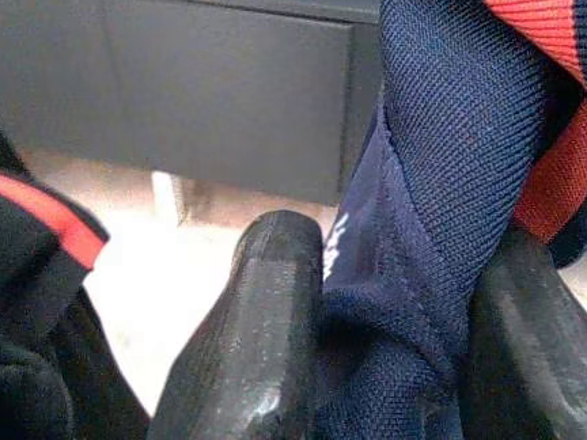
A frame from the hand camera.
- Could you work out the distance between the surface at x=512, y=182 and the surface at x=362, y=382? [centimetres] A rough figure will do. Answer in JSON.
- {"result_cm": 3}
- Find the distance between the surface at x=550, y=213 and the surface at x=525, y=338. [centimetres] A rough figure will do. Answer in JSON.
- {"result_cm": 3}
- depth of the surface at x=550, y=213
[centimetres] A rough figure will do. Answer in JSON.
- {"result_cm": 8}
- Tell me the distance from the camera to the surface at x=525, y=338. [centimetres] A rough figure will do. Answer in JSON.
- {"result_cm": 6}
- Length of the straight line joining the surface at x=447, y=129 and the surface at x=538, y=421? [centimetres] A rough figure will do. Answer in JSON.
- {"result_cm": 4}
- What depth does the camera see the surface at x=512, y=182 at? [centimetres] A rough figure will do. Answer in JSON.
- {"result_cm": 7}
